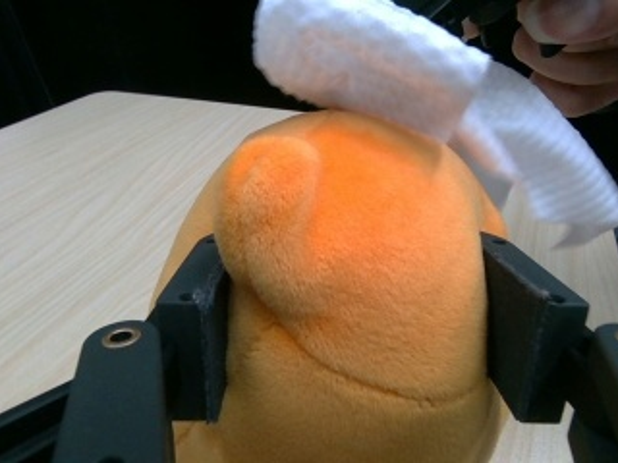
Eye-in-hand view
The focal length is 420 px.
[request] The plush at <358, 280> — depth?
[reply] ~71 millimeters
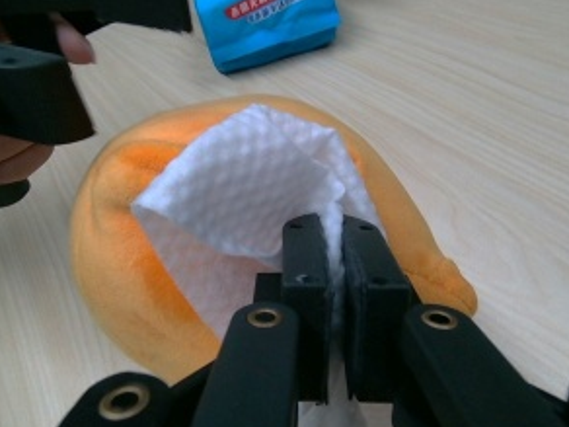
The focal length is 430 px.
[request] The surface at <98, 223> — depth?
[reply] ~118 millimeters
